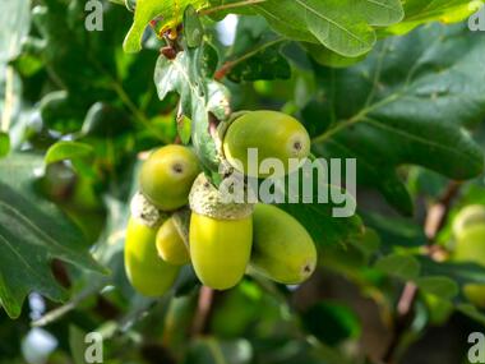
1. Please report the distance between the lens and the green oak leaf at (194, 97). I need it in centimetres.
Around 40.8 centimetres
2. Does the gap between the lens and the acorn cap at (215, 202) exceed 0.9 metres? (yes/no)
No
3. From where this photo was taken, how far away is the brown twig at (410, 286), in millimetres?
Around 596 millimetres
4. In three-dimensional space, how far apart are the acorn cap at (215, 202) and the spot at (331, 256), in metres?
Around 0.191 metres
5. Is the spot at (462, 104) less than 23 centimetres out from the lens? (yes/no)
No
